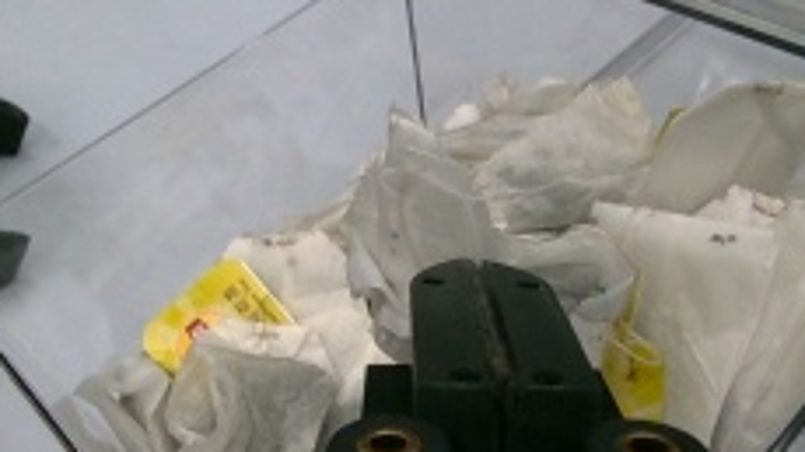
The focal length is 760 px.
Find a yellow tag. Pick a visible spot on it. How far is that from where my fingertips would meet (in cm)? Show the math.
Where the fingertips would meet: pixel (471, 345), depth ≈ 11.2 cm
Yellow tag: pixel (229, 292), depth ≈ 18.4 cm
Forward = object depth - fingertip depth = 18.4 - 11.2 = 7.2 cm
Right of the fingertips ≈ -5.3 cm
Down from the fingertips ≈ -0.9 cm
Straight-line distance = sqrt(forward^2 + right^2 + down^2) = sqrt(7.2^2 + (-5.3)^2 + (-0.9)^2) = 9.0 cm
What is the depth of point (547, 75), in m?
0.207
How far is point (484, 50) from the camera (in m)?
0.208
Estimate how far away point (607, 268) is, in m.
0.144
